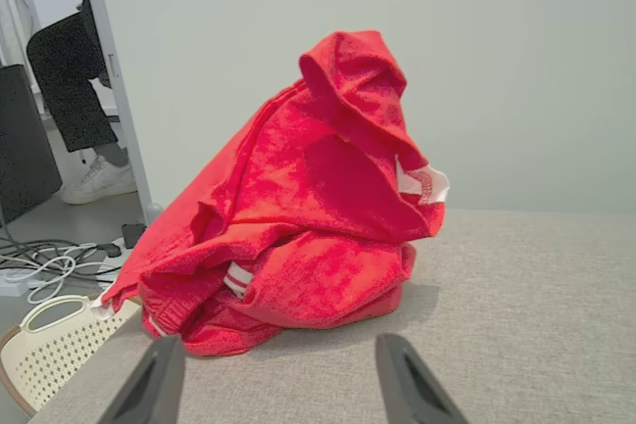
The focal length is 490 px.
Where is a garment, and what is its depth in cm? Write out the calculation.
Location: (65, 51)
Edge pixels: (56, 22), (88, 148)
Span in pixels = sqrt((88 - 56)^2 + (148 - 22)^2) = 130 px
Actual span ≈ 36.3 cm
Depth = focal length * actual span / span in pixels = 490 * 36.3 / 130 = 136.8 cm
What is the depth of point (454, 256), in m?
0.38
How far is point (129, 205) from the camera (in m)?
1.59
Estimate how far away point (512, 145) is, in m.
0.67
